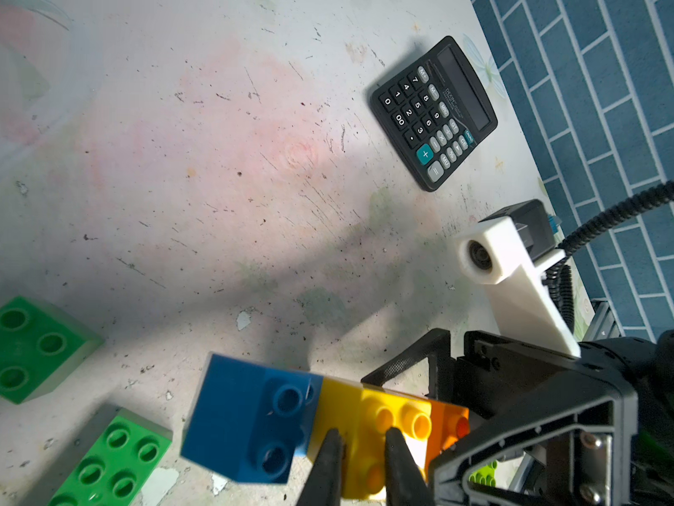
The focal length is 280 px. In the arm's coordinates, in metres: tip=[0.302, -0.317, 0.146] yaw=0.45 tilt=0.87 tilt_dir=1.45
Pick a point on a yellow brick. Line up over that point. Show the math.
Yellow brick: at (363, 420)
Where the gripper would land: (363, 432)
Error right in the picture ≈ -0.003 m
Error up in the picture ≈ 0.005 m
Picture right, in the arm's axes = (cos(yaw), sin(yaw)) = (cos(0.45), sin(0.45)) = (0.900, 0.435)
Picture up, in the arm's axes = (-sin(yaw), cos(yaw)) = (-0.435, 0.900)
Move = error right × picture right + error up × picture up = -0.003 × (0.900, 0.435) + 0.005 × (-0.435, 0.900) = (-0.005, 0.003) m
Target = tip + move = (0.302, -0.317) + (-0.005, 0.003) = (0.297, -0.314) m
Length of the move = √((-0.005)² + 0.003²) = 0.006 m
Lined up already (within 0.02 m)? 0.006 < 0.02, so yes
